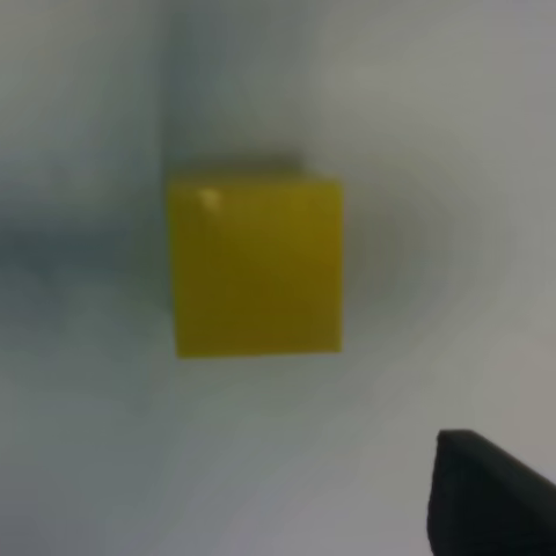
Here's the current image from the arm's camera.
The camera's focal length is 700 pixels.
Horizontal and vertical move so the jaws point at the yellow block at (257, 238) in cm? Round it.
1 cm to the right, 2 cm up
